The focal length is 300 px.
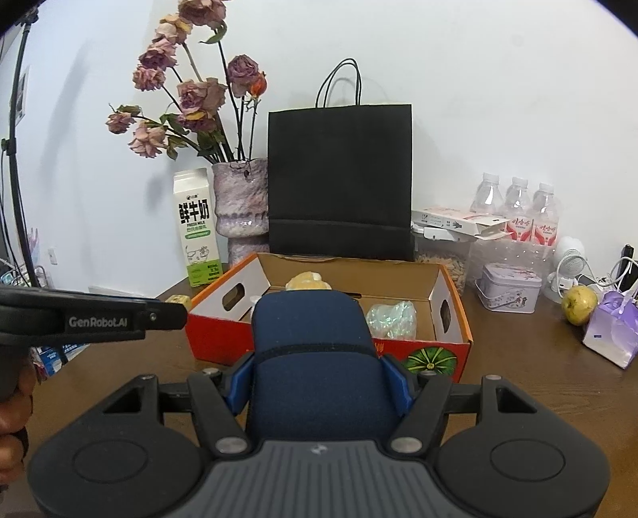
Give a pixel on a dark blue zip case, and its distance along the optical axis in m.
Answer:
(315,343), 0.126 m

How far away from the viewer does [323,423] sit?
9.0 cm

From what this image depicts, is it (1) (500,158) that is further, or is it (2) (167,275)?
(2) (167,275)

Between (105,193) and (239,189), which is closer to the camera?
(239,189)

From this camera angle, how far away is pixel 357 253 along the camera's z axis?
1.672 ft

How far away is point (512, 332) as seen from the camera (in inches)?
14.84

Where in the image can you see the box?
(423, 357)

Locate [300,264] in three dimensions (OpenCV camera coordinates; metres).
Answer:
(-0.032, 0.009, 0.518)

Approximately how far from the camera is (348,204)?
49.1 centimetres

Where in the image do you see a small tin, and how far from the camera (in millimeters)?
(510,287), 422 millimeters

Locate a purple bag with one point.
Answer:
(614, 331)

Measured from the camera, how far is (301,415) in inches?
3.65

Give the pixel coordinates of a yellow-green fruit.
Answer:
(579,305)

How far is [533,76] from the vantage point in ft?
1.28

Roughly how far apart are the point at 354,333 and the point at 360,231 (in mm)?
375

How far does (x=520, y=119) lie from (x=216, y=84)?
21.88 inches

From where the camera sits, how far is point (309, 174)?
497 millimetres

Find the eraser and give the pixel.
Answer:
(179, 299)

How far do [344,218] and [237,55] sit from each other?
0.47 metres

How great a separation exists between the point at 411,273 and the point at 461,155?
260 millimetres

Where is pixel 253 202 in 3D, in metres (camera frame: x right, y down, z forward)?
(-0.121, -0.107, 0.541)

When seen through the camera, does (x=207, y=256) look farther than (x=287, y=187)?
Yes

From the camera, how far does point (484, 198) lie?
49.5 centimetres
